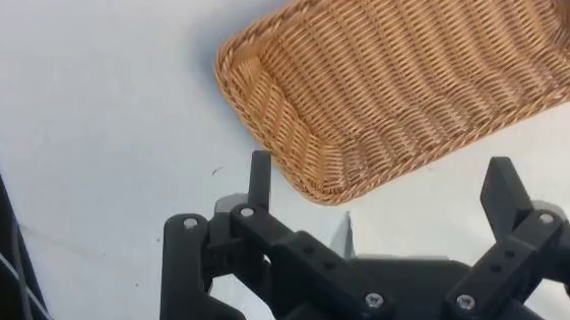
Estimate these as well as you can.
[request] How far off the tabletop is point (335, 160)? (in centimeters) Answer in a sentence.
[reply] Its height is 1.9 cm.
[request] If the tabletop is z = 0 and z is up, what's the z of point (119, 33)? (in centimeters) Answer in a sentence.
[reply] It's 0.0 cm up.
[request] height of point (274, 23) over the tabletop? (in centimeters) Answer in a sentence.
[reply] Its height is 5.8 cm.
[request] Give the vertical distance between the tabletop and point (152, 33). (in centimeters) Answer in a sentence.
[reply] Its height is 0.0 cm.
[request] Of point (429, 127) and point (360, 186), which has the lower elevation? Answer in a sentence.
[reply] Point (429, 127) is lower.
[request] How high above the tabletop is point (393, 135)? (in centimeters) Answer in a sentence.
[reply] It's 2.2 cm up.
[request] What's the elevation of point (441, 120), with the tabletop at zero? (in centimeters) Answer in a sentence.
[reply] It's 2.8 cm up.
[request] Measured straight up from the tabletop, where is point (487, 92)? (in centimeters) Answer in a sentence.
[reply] Its height is 2.3 cm.
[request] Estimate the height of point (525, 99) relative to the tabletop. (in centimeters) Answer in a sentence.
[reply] It's 4.2 cm up.
